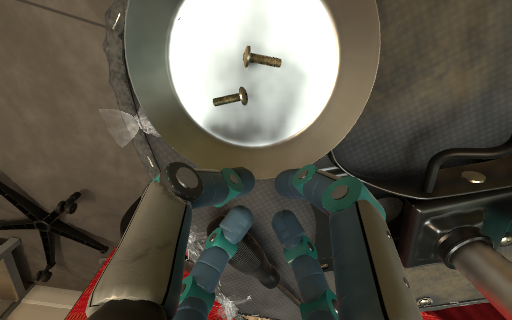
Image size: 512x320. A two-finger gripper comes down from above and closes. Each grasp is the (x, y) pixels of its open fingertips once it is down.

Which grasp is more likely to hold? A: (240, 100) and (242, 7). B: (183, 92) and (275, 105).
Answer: B

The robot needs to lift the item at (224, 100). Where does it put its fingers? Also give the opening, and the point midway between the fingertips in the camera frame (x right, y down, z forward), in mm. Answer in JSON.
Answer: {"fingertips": [[225, 70], [238, 119]], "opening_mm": 36, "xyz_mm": [-17, -47, 157]}

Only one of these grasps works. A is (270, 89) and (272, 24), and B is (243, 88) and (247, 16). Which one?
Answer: A

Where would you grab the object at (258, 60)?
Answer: [[261, 82], [263, 25]]

